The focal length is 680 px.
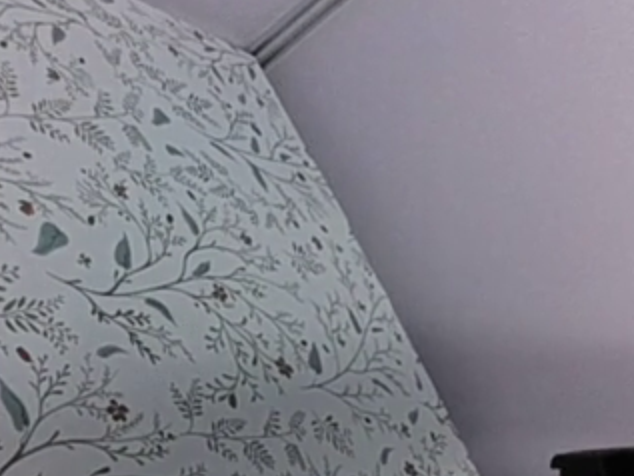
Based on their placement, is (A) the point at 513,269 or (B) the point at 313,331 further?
(A) the point at 513,269

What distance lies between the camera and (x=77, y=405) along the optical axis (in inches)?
13.25

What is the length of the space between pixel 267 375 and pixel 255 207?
0.642 ft

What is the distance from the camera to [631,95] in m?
0.705

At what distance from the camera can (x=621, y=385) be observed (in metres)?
0.684

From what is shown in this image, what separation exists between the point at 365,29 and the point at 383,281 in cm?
33.4

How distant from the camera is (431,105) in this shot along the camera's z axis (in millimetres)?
823

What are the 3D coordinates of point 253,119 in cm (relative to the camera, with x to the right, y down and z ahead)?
(-7.2, -13.4, 76.1)

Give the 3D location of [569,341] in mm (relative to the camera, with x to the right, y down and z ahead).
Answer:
(280, 111, 718)

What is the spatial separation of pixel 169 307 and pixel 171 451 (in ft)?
0.362

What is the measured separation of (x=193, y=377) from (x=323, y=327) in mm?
195

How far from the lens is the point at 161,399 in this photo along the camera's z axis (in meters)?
0.390

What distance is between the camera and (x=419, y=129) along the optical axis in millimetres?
828

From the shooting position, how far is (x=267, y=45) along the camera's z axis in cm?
92.3

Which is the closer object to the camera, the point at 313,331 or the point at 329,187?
the point at 313,331

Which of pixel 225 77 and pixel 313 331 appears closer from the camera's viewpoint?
pixel 313 331

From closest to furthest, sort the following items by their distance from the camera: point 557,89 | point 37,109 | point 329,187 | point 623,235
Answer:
1. point 37,109
2. point 623,235
3. point 557,89
4. point 329,187

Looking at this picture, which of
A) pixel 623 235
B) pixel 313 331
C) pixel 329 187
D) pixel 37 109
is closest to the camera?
pixel 37 109

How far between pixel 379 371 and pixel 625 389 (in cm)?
28.4

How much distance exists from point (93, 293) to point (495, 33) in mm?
598

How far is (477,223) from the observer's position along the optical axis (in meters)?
0.781

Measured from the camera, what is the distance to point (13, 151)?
1.344 ft

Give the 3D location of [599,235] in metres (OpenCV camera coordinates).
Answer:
(0.311, -0.007, 0.712)
